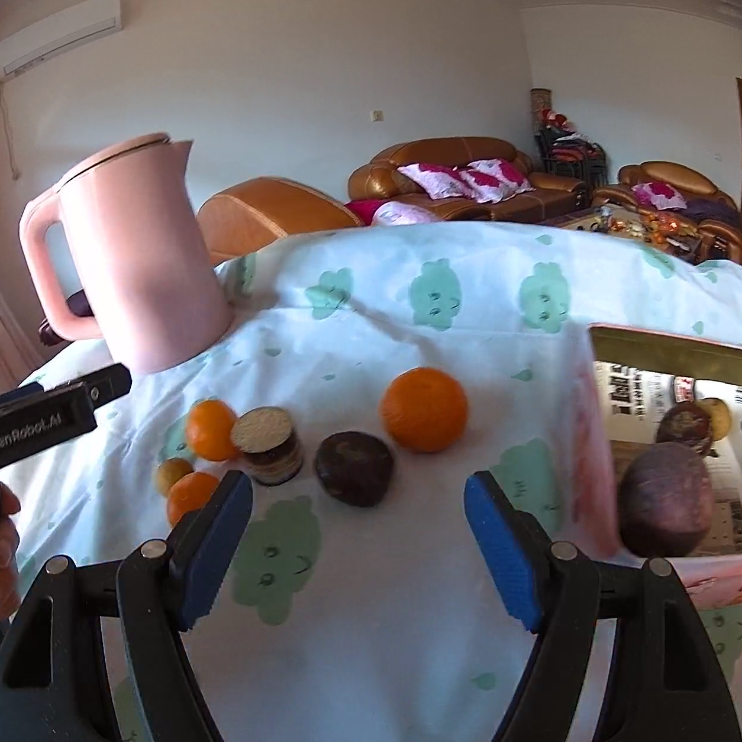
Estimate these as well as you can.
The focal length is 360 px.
To reach the dark round fruit at pixel x=353, y=463, which is stationary, would the pink kettle move closer to the camera or farther from the camera? -> closer
Which direction, right or left, gets the pink kettle over to the dark round fruit at pixel x=353, y=463? -> right
The pink kettle doesn't move. Which way, right or left, does the big orange at pixel x=422, y=406 need to travel in the image to reach it? -> left
Does the width of the dark round fruit at pixel x=353, y=463 fall short of 2 centimeters? -> no
In terms of width, is the big orange at pixel x=422, y=406 smaller than 10 centimeters? -> yes
Would getting the pink kettle to the big orange at pixel x=422, y=406 involve moving it closer to the camera or farther from the camera? -> closer
Down or up in the picture: which way must the dark round fruit at pixel x=353, y=463 go to end up at the pink kettle? -> up
